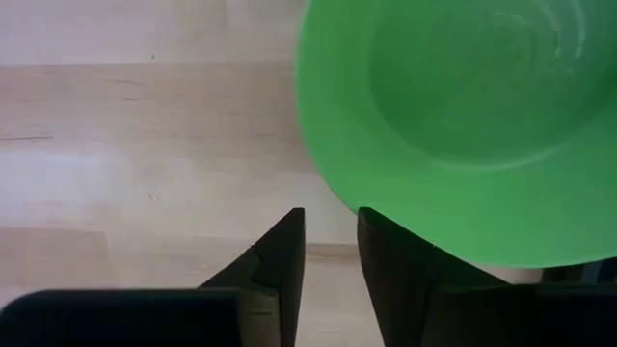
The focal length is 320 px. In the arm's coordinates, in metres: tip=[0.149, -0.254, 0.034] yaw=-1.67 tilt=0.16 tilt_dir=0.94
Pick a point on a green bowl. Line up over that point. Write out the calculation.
Green bowl: at (457, 95)
Spot straight below the gripper: (342, 188)
Offset right in the image ~ 0.046 m
Offset up in the image ~ 0.043 m
Image right, in the arm's axes = (cos(yaw), sin(yaw)) = (cos(-1.67), sin(-1.67)) = (-0.099, -0.995)
Image up, in the arm's axes = (-sin(yaw), cos(yaw)) = (0.995, -0.099)
Move = offset right * image right + offset up * image up = 0.046 * (-0.099, -0.995) + 0.043 * (0.995, -0.099) = (0.038, -0.050) m
New position = tip + move = (0.149, -0.254) + (0.038, -0.050) = (0.187, -0.304) m
Distance to move = sqrt(0.038**2 + (-0.050)**2) = 0.063 m
Lined up before moving (within 0.02 m)? 0.063 >= 0.02, so no
